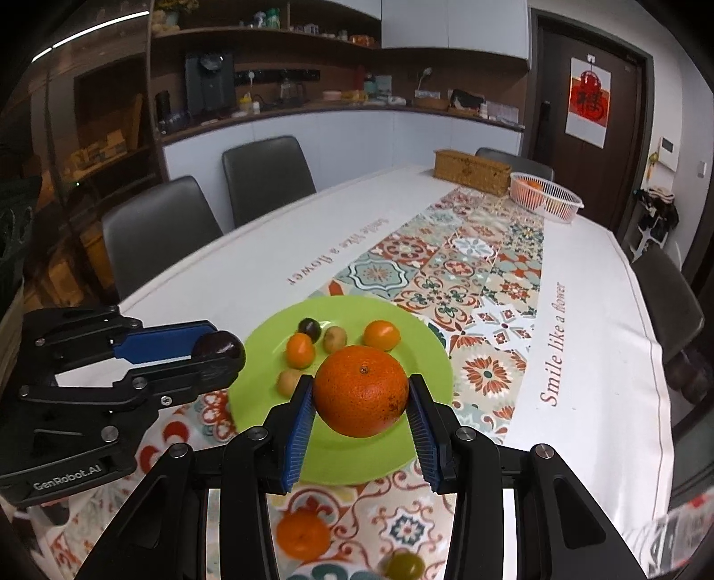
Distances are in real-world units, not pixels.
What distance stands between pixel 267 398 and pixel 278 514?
11.2cm

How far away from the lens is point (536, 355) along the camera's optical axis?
0.29m

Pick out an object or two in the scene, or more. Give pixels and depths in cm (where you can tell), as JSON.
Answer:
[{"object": "plum", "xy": [216, 345], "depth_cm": 12.5}, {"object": "large orange", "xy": [360, 391], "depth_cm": 10.2}, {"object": "green fruit", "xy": [404, 565]}]

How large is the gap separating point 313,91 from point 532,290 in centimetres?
185.7

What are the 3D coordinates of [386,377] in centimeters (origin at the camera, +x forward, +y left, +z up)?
(10.6, -1.0, -2.8)

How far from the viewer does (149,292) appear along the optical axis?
15.09 inches

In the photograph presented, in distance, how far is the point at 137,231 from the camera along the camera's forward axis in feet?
1.98

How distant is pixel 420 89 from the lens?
61.94 inches

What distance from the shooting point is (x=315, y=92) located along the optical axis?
56.16 inches

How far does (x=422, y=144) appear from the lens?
162.5cm

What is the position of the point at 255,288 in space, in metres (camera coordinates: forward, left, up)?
(0.386, 0.158, 0.028)

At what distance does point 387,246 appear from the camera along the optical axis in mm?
474

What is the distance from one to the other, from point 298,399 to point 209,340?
66 millimetres

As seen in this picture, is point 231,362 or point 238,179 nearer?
point 231,362

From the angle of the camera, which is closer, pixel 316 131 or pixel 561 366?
pixel 561 366

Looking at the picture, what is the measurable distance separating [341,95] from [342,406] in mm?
1953

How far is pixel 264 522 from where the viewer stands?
4.7 centimetres

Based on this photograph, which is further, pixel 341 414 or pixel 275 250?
pixel 275 250
